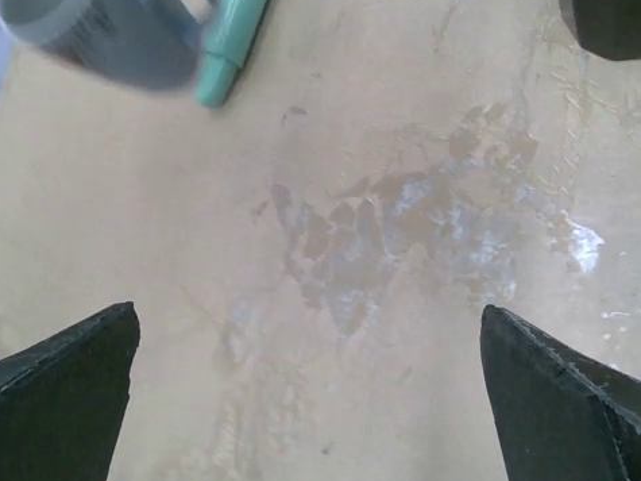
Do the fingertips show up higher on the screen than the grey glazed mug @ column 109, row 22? No
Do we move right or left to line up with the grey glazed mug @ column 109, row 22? Left
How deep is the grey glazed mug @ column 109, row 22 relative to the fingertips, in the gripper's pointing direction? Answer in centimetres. 16.2 cm
